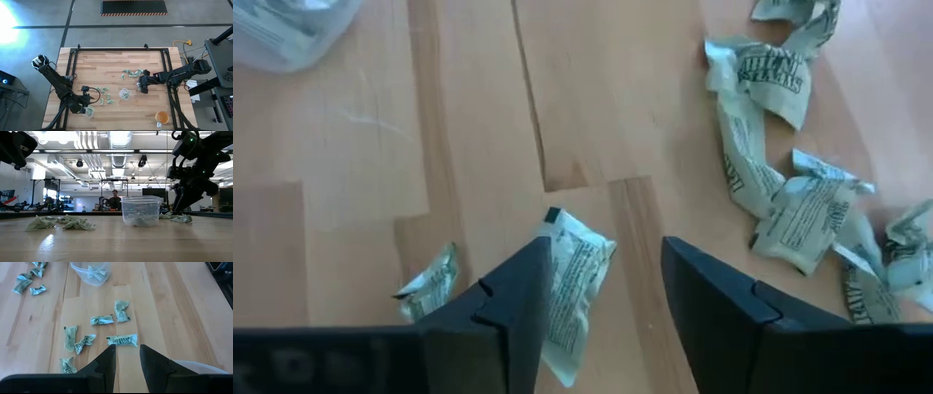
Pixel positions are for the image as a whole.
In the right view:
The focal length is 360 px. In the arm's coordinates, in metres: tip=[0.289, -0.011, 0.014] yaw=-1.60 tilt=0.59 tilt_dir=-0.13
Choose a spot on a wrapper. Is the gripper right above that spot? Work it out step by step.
Wrapper: pixel (569, 291)
Spot straight below the gripper: (606, 260)
Error right in the image ≈ -0.014 m
Error up in the image ≈ -0.010 m
Image right, in the arm's axes = (cos(yaw), sin(yaw)) = (cos(-1.60), sin(-1.60)) = (-0.029, -1.000)
Image up, in the arm's axes = (-sin(yaw), cos(yaw)) = (1.000, -0.029)
Move = error right × image right + error up × image up = -0.014 × (-0.029, -1.000) + (-0.010) × (1.000, -0.029) = (-0.010, 0.014) m
Target = tip + move = (0.289, -0.011) + (-0.010, 0.014) = (0.279, 0.003) m
Distance to move = √((-0.010)² + 0.014²) = 0.017 m
Lined up (within 0.02 m)? 0.017 < 0.02, so yes
